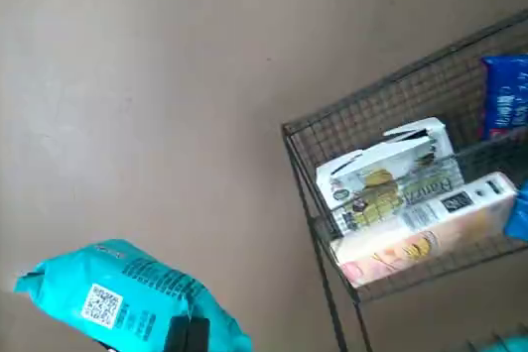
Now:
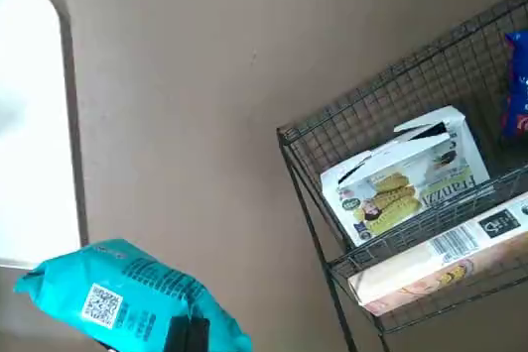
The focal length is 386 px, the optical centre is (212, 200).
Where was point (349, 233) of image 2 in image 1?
[338, 223]
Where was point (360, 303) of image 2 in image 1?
[338, 264]
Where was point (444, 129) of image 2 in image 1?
[425, 134]
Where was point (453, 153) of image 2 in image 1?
[432, 155]
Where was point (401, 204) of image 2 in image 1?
[385, 199]
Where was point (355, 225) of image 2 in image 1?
[344, 215]
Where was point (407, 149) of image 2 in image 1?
[392, 148]
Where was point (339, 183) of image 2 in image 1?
[332, 175]
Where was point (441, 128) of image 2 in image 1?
[423, 133]
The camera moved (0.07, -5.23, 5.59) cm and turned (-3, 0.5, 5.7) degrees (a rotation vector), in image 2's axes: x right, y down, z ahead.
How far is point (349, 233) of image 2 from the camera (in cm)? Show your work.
In image 1: (338, 223)
Lens distortion: small
Corrected for the turn = (338, 223) rotated by (3, -0.5, -5.7) degrees = (335, 190)
Parallax in y = 190 - 233 = -43 px
Pixels from centre = 190 - 200 = -10 px
Depth = (focal length · move down - pixels from centre · move ahead) / parallax = (386 · (-5.23) - (-10) · 5.59) / (-43) = (-2018.78 - (-55.9)) / (-43) = -1962.88 / (-43) = 45.6 cm
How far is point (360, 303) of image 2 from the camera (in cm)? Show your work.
In image 1: (338, 264)
Lens distortion: small
Corrected for the turn = (338, 264) rotated by (3, -0.5, -5.7) degrees = (338, 231)
Parallax in y = 231 - 303 = -72 px
Pixels from centre = 231 - 200 = 31 px
Depth = (focal length · move down - pixels from centre · move ahead) / parallax = (386 · (-5.23) - 31 · 5.59) / (-72) = (-2018.78 - 173.29) / (-72) = -2192.07 / (-72) = 30.4 cm
